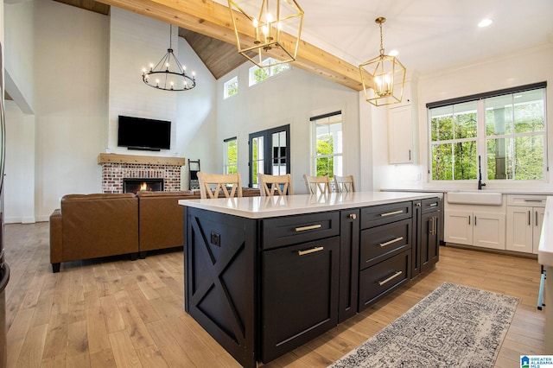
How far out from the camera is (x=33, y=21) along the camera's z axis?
241 inches

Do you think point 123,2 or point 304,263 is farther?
point 123,2

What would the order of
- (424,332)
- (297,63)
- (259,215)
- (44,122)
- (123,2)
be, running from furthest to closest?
(44,122) > (297,63) > (123,2) > (424,332) > (259,215)

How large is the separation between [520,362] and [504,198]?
298cm

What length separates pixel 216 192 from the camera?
2.41 metres

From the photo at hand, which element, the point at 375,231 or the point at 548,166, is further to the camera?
the point at 548,166

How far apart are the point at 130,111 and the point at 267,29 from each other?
6.26 meters

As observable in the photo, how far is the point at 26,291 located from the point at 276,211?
262cm

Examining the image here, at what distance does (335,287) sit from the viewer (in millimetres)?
1706

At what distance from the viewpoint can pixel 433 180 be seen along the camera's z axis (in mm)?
4801

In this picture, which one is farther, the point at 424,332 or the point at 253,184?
the point at 253,184

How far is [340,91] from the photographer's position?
5.22m

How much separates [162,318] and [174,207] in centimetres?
185

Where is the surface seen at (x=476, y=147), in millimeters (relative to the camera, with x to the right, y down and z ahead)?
(3256, -598, 4355)

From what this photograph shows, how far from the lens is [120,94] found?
6.70 m

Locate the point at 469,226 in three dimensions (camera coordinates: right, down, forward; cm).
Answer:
(288, 64, 399)

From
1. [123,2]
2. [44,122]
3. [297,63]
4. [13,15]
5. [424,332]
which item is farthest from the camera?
[44,122]

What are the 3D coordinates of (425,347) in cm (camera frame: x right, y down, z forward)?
(91, 100, 164)

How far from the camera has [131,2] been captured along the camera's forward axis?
7.70ft

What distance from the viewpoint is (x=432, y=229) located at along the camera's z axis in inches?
116

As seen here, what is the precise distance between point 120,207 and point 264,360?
2.74m

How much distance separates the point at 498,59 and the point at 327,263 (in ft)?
15.1

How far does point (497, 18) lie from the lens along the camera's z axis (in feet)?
10.5
